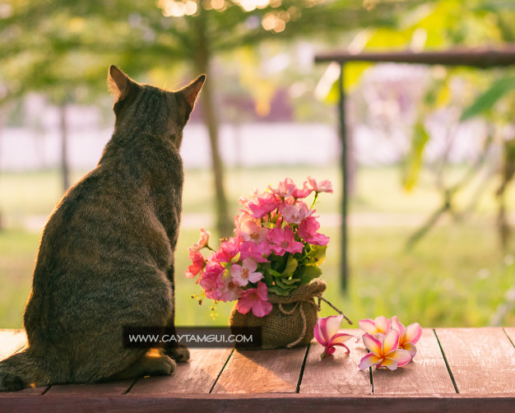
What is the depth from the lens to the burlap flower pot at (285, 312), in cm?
247.7
